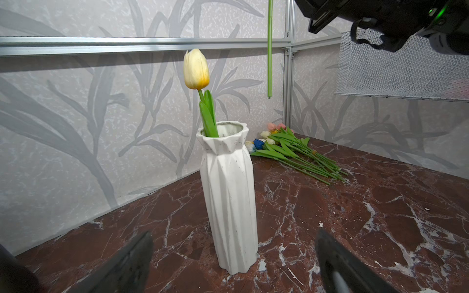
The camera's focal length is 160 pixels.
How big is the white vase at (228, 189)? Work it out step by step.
Physical size ≈ 24.6 cm
Edges: (221, 121), (237, 272)
Size in the image = √((237 − 221)² + (272 − 121)²) = 152 px
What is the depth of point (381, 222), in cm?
35.1
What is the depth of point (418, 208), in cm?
37.2
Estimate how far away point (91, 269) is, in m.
0.323
